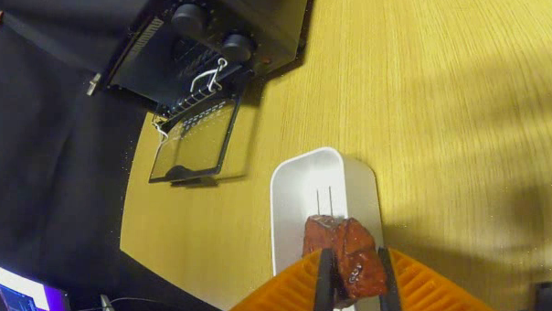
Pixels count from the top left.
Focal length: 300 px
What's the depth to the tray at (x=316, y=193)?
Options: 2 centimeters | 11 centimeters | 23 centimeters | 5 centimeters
23 centimeters
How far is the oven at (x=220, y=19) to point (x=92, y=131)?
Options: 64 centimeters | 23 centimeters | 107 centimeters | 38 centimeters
107 centimeters
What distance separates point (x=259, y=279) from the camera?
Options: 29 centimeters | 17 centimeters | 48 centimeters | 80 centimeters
29 centimeters
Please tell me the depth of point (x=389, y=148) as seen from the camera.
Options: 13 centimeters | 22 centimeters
22 centimeters
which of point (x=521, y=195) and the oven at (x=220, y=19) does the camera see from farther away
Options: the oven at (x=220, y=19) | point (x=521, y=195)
the oven at (x=220, y=19)
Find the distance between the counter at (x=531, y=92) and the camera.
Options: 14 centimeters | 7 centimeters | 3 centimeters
14 centimeters
